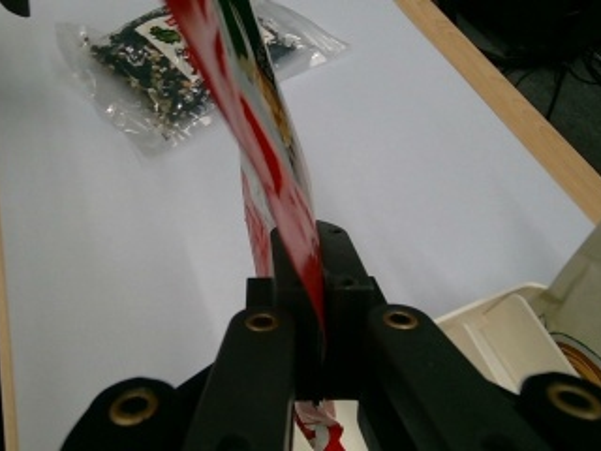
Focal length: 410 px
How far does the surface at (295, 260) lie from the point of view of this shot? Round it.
About 0.08 metres
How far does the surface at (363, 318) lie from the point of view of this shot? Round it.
About 0.08 metres
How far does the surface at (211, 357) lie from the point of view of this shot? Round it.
About 0.30 metres
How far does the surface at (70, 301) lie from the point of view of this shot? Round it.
About 0.31 metres
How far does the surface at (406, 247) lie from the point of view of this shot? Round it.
About 0.37 metres
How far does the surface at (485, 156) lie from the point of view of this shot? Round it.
About 0.43 metres
